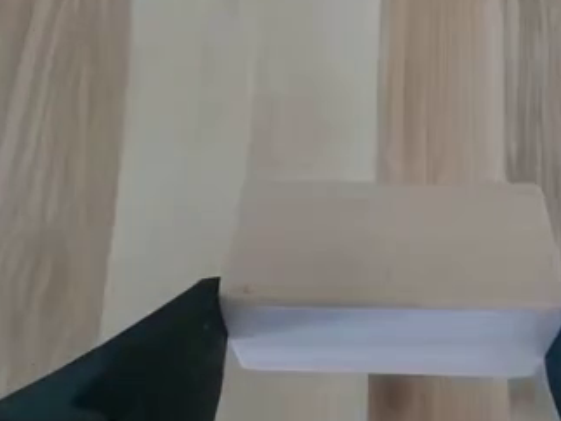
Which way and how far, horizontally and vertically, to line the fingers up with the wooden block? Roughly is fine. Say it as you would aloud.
three millimetres right, seven millimetres up

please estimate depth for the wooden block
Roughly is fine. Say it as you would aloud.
one hundred five millimetres

